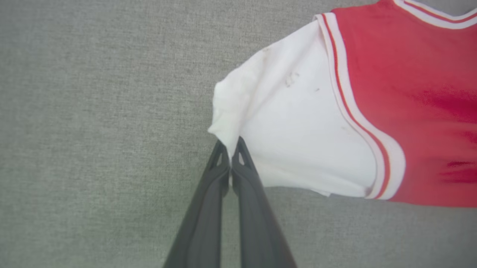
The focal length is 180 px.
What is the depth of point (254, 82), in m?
0.128
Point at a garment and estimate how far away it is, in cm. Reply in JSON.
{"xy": [347, 103], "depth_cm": 14.4}
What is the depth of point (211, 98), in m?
0.131
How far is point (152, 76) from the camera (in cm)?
13.0
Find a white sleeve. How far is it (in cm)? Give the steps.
Position in the image: (275, 106)
Endpoints: (254, 54), (310, 189)
Apparent size = √((310 − 254)² + (189 − 54)²) = 146 px
True size ≈ 10.7 cm
Distance from the camera = focal length × true size ÷ apparent size = 180 × 10.7 ÷ 146 = 13.2 cm
